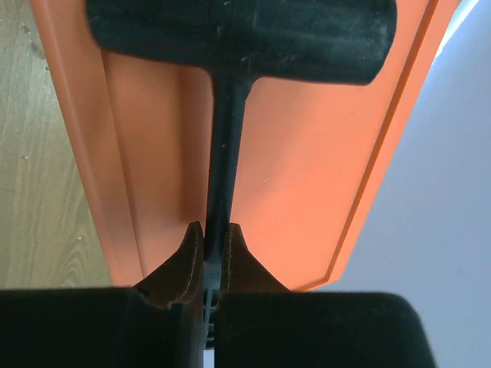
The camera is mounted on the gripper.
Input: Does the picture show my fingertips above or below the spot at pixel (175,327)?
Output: above
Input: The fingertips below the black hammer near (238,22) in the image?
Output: yes
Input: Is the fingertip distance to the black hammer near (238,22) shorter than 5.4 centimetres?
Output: no
